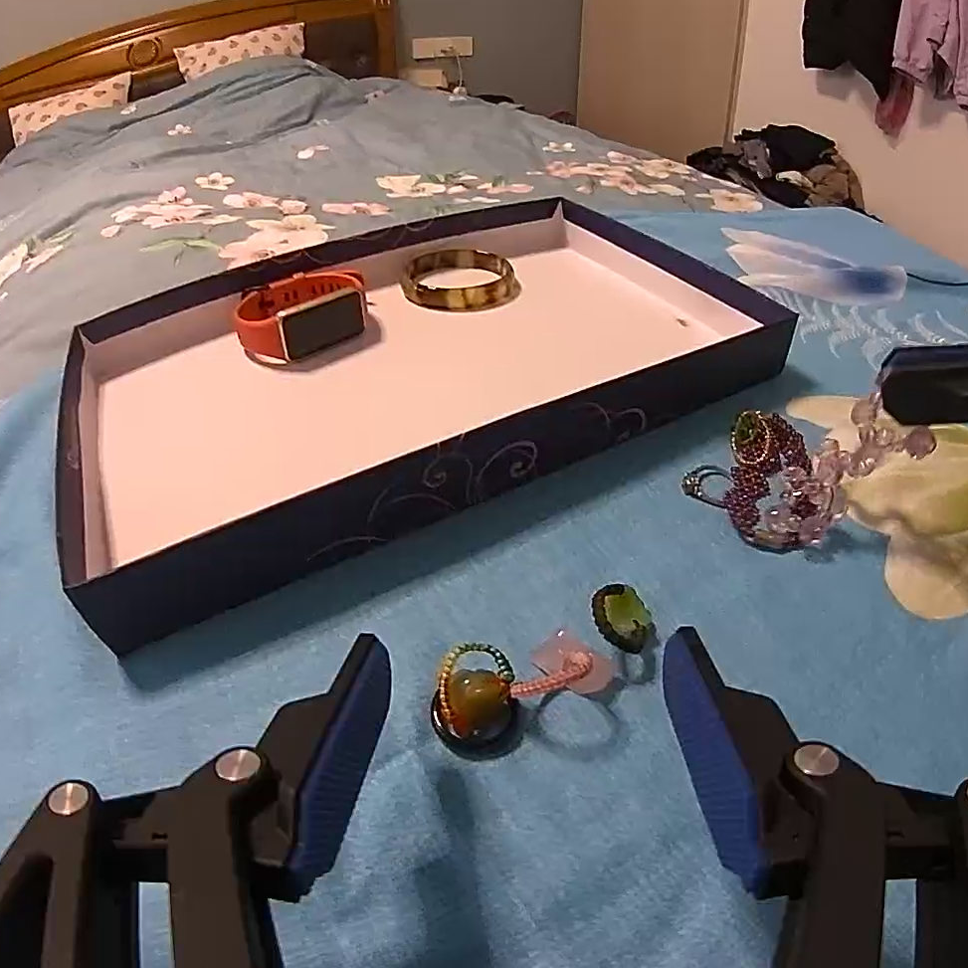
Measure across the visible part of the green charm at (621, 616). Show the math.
True size ≈ 2.1 cm
Opposite edges: (601, 588), (644, 649)
Size in pixels = √((644 - 601)² + (649 - 588)²) = 75 px
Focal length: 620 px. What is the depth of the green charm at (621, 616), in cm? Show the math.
Distance = focal length · true size / size in pixels = 620 · 2.1 / 75 = 17.4 cm
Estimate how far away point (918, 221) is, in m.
1.32
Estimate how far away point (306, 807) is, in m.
0.07
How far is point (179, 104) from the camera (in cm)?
132.4
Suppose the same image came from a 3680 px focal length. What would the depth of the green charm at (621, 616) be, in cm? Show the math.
Distance = focal length · true size / size in pixels = 3680 · 2.1 / 75 = 103.0 cm
